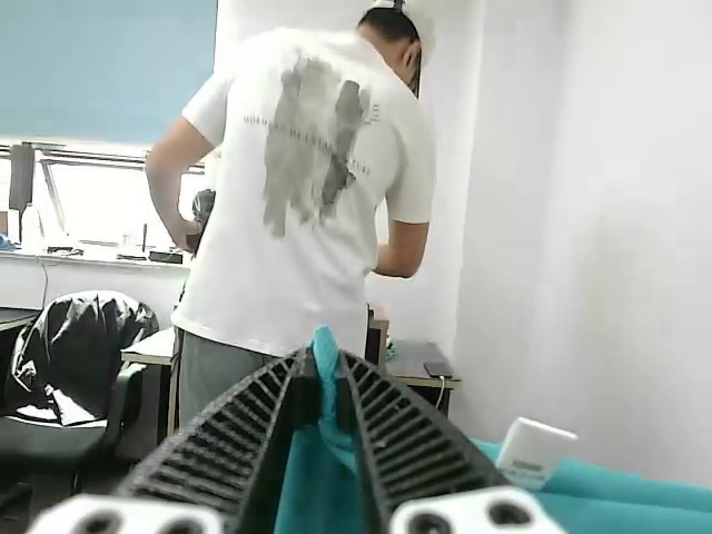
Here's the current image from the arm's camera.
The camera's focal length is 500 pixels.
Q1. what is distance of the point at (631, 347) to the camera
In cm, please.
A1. about 112 cm

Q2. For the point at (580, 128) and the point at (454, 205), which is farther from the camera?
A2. the point at (454, 205)

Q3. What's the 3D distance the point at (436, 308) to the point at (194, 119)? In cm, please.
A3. about 129 cm

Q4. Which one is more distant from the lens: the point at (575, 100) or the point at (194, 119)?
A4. the point at (575, 100)

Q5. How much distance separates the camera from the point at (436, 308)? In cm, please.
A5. about 195 cm

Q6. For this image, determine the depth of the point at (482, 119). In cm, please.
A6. about 173 cm

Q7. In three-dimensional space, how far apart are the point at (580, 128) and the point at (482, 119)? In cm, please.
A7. about 44 cm

